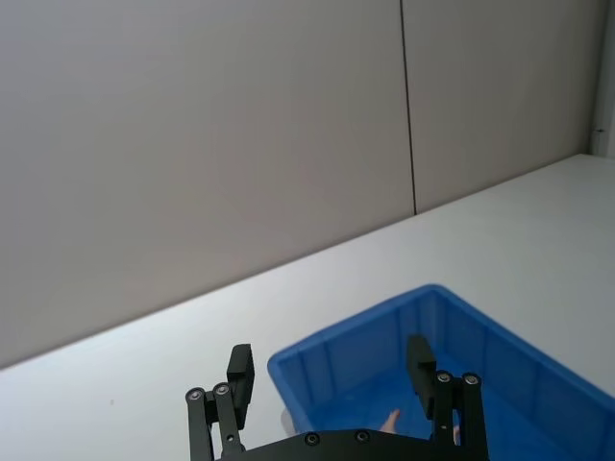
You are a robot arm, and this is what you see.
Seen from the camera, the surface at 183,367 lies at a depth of 40.3 centimetres.
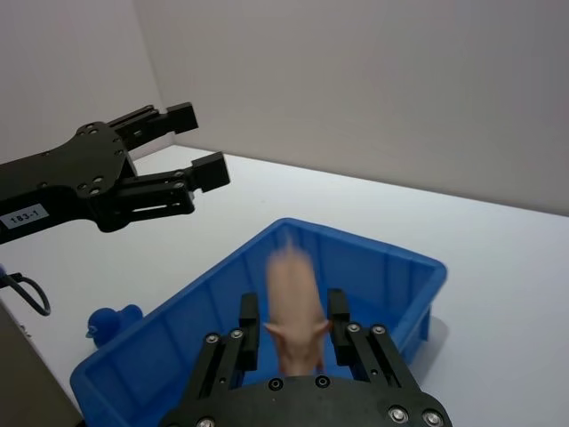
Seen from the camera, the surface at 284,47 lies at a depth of 55.5 centimetres.
